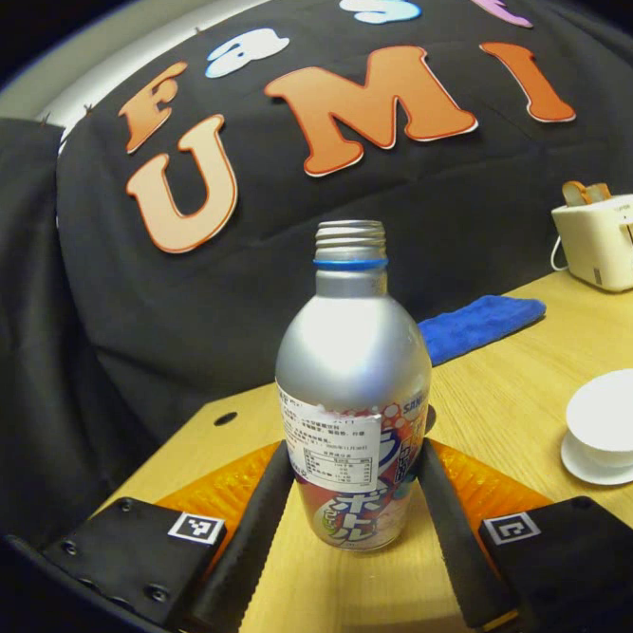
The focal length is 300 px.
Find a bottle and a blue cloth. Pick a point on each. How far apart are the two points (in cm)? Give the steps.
Bottle: at (355, 370), depth ≈ 9.4 cm
Blue cloth: at (494, 316), depth ≈ 45.3 cm
Difference across the image ≈ 23.7 cm
Depth difference = 45.3 − 9.4 = 35.9 cm
Total distance = √(difference across the image² + depth difference²) = √(23.7² + 35.9²) = 43.0 cm
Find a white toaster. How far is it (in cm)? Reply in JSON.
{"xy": [604, 270], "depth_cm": 35.8}
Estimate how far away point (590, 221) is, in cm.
33.8
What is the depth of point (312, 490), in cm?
11.4
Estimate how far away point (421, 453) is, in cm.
13.0
